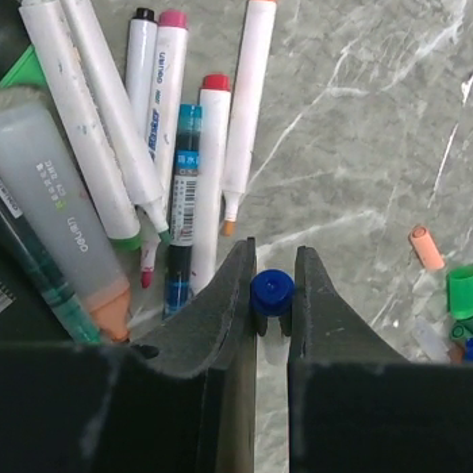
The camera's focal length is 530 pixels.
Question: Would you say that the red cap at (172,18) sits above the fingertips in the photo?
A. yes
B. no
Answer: A

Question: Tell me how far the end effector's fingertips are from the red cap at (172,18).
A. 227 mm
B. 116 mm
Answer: B

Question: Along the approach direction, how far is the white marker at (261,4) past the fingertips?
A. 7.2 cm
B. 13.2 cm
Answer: B

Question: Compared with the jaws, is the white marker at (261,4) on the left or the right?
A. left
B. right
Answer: A

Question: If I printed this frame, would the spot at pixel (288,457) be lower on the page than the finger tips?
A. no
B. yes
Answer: B

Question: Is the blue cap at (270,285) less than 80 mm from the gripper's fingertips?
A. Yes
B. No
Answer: A

